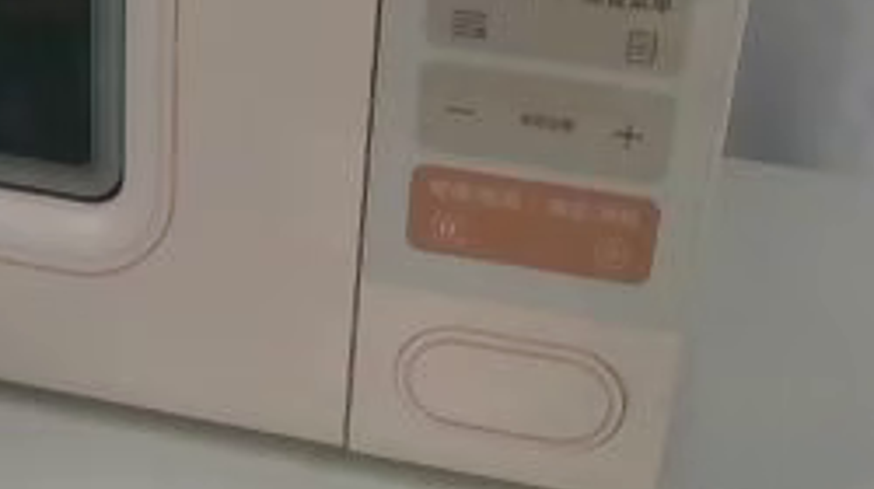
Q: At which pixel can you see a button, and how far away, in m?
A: (519, 382), 0.35 meters
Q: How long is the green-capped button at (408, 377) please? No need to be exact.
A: not in frame
